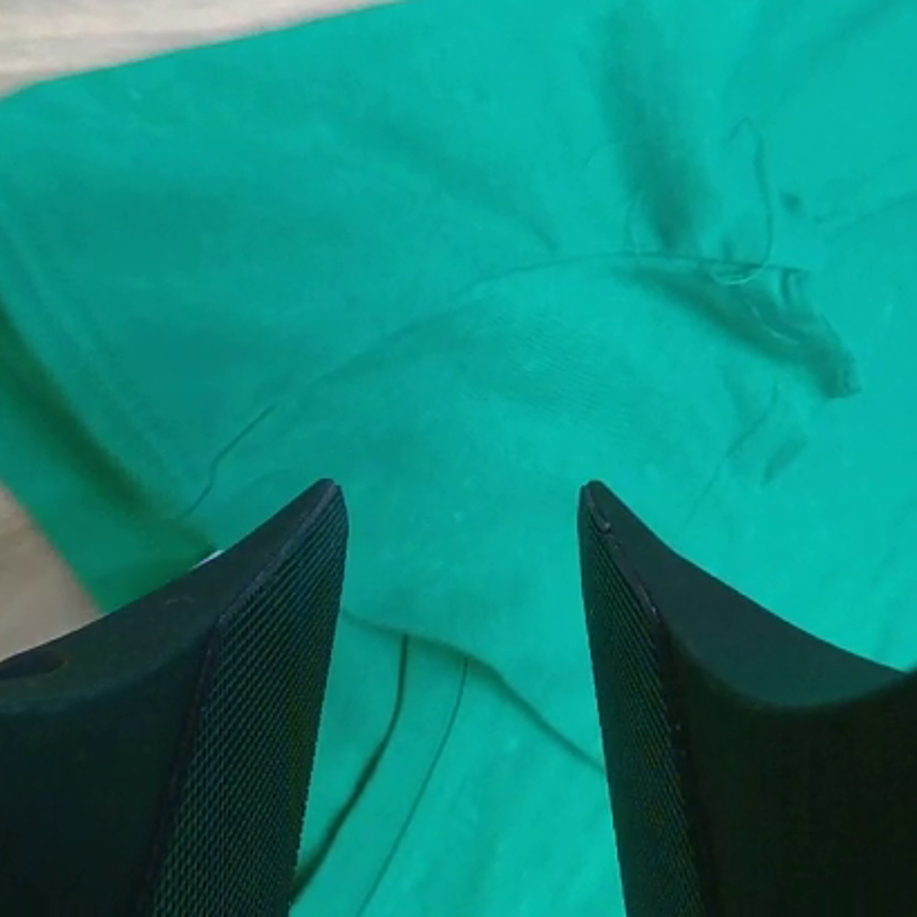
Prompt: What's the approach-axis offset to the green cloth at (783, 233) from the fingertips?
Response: 15.3 centimeters

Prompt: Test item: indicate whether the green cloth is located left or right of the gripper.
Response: right

